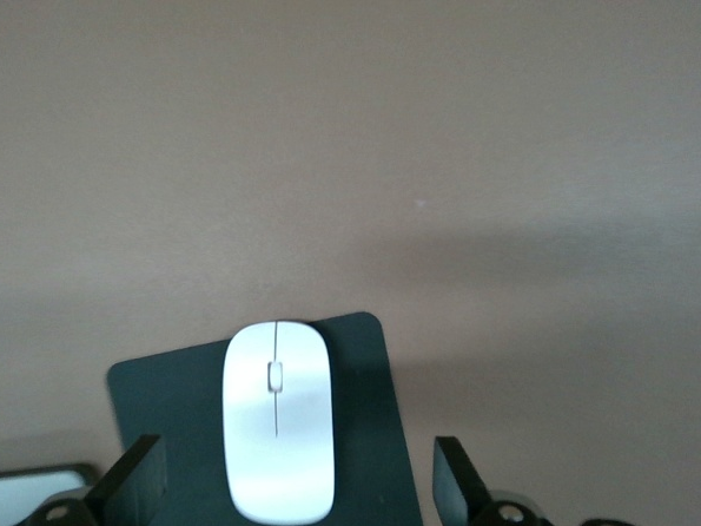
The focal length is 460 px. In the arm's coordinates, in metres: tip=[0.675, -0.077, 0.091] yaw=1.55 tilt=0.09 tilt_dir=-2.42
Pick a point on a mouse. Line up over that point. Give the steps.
Mouse: pixel (278, 431)
Spot straight below the gripper: (316, 405)
Gap right in the image ≈ -0.020 m
Gap up in the image ≈ -0.012 m
Image right, in the arm's axes = (cos(yaw), sin(yaw)) = (cos(1.55), sin(1.55)) = (0.021, 1.000)
Image up, in the arm's axes = (-sin(yaw), cos(yaw)) = (-1.000, 0.021)
Move = gap right × image right + gap up × image up = -0.020 × (0.021, 1.000) + (-0.012) × (-1.000, 0.021) = (0.012, -0.020) m
Target = tip + move = (0.675, -0.077) + (0.012, -0.020) = (0.687, -0.097) m
Distance to move = √(0.012² + (-0.020)²) = 0.023 m
Lined up before moving (within 0.02 m)? 0.023 ≥ 0.02, so no
